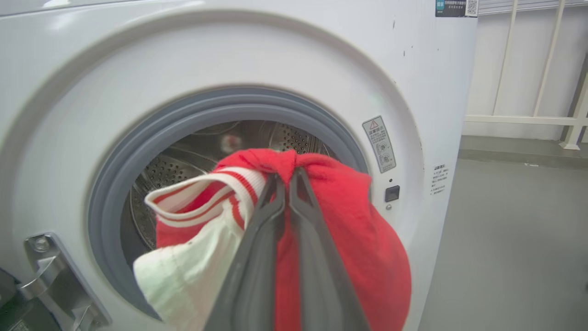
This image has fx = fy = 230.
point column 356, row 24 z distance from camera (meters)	0.215
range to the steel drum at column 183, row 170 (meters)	0.580
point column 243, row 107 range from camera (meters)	0.227
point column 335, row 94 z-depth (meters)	0.252
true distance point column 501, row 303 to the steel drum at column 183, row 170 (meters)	0.953
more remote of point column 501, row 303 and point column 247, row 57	point column 501, row 303
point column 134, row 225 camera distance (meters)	0.310
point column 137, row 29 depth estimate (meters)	0.174
